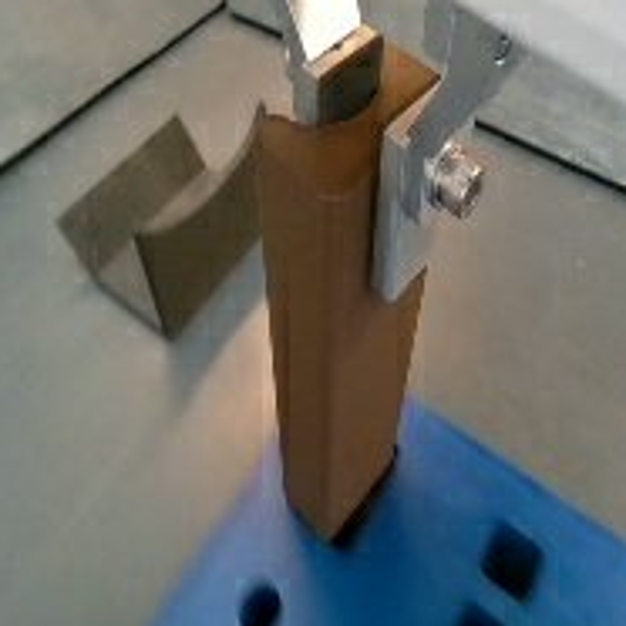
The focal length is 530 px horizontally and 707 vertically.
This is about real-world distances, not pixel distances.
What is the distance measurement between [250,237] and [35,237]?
6.97 inches

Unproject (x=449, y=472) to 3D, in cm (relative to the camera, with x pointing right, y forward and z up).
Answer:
(6.5, 24.7, -5.7)

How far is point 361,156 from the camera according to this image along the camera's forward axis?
0.423ft

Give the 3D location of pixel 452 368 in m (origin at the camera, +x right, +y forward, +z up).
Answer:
(0.091, 0.338, -0.027)

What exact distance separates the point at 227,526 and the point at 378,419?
0.085 metres

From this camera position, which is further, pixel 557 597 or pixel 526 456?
pixel 526 456

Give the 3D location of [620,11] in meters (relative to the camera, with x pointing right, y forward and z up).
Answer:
(0.037, 0.063, 0.027)

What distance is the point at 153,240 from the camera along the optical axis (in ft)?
1.051

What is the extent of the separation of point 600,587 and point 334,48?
19.8 centimetres

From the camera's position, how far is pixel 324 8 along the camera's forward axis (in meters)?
0.125

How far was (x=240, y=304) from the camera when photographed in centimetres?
37.8

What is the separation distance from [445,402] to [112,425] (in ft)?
0.683

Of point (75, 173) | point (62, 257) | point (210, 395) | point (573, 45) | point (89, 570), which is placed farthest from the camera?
point (75, 173)

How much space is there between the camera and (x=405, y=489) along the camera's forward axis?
24.4 cm

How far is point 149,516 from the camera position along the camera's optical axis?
0.978ft

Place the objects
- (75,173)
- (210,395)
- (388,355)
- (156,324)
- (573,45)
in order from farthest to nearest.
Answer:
(75,173), (156,324), (210,395), (388,355), (573,45)

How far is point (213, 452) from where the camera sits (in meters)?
0.317

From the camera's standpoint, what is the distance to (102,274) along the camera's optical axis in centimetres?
39.5

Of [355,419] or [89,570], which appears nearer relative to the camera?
[355,419]

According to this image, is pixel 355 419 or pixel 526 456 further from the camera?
pixel 526 456

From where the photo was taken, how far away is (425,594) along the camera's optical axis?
0.715ft

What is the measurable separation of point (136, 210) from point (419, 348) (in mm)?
230

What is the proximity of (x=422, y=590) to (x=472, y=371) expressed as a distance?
0.472ft
